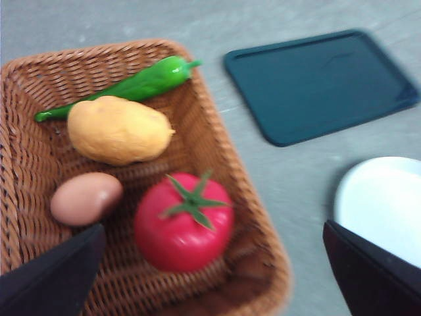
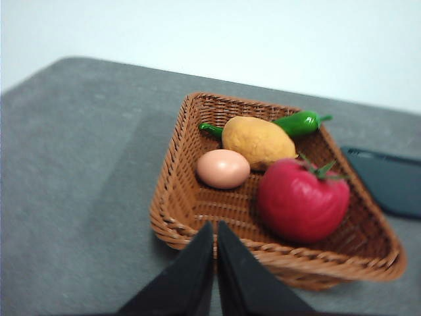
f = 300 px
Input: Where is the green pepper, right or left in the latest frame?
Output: right
